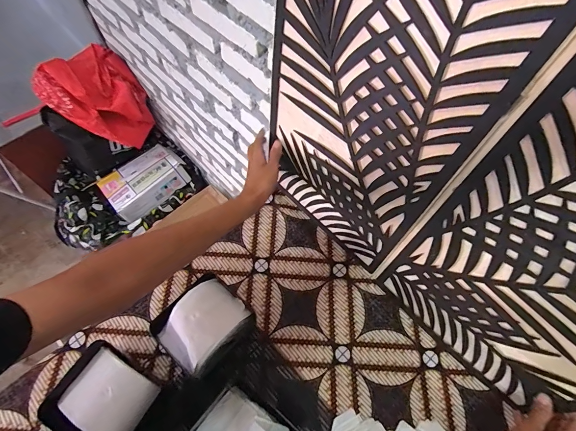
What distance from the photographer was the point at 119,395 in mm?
464

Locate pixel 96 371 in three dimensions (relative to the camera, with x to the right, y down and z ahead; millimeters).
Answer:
(-277, 226, 479)

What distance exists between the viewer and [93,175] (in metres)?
1.479

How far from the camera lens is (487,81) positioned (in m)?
0.292

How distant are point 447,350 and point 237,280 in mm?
389

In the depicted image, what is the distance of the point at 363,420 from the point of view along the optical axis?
515mm

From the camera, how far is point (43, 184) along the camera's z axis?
1.475 metres

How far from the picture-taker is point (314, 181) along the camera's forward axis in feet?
1.954

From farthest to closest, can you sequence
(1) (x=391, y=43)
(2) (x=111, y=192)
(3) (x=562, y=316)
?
(2) (x=111, y=192) > (3) (x=562, y=316) > (1) (x=391, y=43)

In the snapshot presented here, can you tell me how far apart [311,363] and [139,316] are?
311mm

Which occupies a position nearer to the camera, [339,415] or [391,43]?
[391,43]

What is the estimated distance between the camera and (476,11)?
0.885 feet

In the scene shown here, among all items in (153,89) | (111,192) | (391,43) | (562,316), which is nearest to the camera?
(391,43)

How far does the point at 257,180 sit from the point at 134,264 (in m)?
0.227

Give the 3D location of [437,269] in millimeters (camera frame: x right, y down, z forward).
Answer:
(220, 80, 488)

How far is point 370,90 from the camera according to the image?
1.284ft

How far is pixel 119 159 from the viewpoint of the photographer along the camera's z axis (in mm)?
1466

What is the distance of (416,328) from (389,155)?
33.8cm

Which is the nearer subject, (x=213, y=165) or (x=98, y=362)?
(x=98, y=362)

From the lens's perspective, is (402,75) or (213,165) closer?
(402,75)

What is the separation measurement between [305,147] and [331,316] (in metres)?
0.304

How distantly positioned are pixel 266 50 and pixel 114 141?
0.940 metres

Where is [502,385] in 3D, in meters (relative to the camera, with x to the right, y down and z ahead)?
(0.338, 0.267, 0.521)
